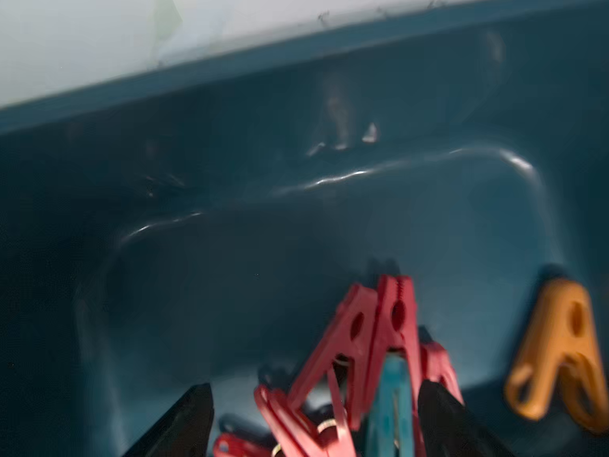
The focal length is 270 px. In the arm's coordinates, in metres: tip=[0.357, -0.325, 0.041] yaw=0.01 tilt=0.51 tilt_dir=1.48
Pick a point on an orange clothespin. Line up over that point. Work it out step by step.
Orange clothespin: at (561, 347)
Where the gripper would land: (313, 366)
Error right in the picture ≈ 0.102 m
Error up in the picture ≈ 0.007 m
Picture right, in the arm's axes = (cos(yaw), sin(yaw)) = (cos(0.01), sin(0.01)) = (1.000, 0.010)
Picture up, in the arm's axes = (-sin(yaw), cos(yaw)) = (-0.010, 1.000)
Move = error right × picture right + error up × picture up = 0.102 × (1.000, 0.010) + 0.007 × (-0.010, 1.000) = (0.102, 0.008) m
Goal = tip + move = (0.357, -0.325) + (0.102, 0.008) = (0.459, -0.317) m
Length of the move = √(0.102² + 0.008²) = 0.102 m
Lined up before the move (within 0.02 m)? 0.102 ≥ 0.02, so no
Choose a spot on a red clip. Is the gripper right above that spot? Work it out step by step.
Red clip: at (434, 357)
Where the gripper would land: (313, 366)
Error right in the picture ≈ 0.051 m
Error up in the picture ≈ 0.002 m
Picture right, in the arm's axes = (cos(yaw), sin(yaw)) = (cos(0.01), sin(0.01)) = (1.000, 0.010)
Picture up, in the arm's axes = (-sin(yaw), cos(yaw)) = (-0.010, 1.000)
Move = error right × picture right + error up × picture up = 0.051 × (1.000, 0.010) + 0.002 × (-0.010, 1.000) = (0.051, 0.003) m
Goal = tip + move = (0.357, -0.325) + (0.051, 0.003) = (0.408, -0.322) m
Length of the move = √(0.051² + 0.003²) = 0.051 m
Lined up (within 0.02 m)? 0.051 ≥ 0.02, so no
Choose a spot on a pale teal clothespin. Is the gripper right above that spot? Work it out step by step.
Pale teal clothespin: at (390, 416)
Where the gripper would land: (313, 366)
Error right in the picture ≈ 0.031 m
Error up in the picture ≈ -0.017 m
Picture right, in the arm's axes = (cos(yaw), sin(yaw)) = (cos(0.01), sin(0.01)) = (1.000, 0.010)
Picture up, in the arm's axes = (-sin(yaw), cos(yaw)) = (-0.010, 1.000)
Move = error right × picture right + error up × picture up = 0.031 × (1.000, 0.010) + (-0.017) × (-0.010, 1.000) = (0.031, -0.017) m
Goal = tip + move = (0.357, -0.325) + (0.031, -0.017) = (0.388, -0.342) m
Length of the move = √(0.031² + (-0.017)²) = 0.035 m
Lined up (within 0.02 m)? 0.035 ≥ 0.02, so no
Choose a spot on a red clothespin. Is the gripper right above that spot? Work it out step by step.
Red clothespin: at (303, 441)
Where the gripper would land: (313, 366)
Error right in the picture ≈ -0.004 m
Error up in the picture ≈ -0.028 m
Picture right, in the arm's axes = (cos(yaw), sin(yaw)) = (cos(0.01), sin(0.01)) = (1.000, 0.010)
Picture up, in the arm's axes = (-sin(yaw), cos(yaw)) = (-0.010, 1.000)
Move = error right × picture right + error up × picture up = -0.004 × (1.000, 0.010) + (-0.028) × (-0.010, 1.000) = (-0.004, -0.028) m
Goal = tip + move = (0.357, -0.325) + (-0.004, -0.028) = (0.353, -0.353) m
Length of the move = √((-0.004)² + (-0.028)²) = 0.028 m
Lined up (within 0.02 m)? 0.028 ≥ 0.02, so no
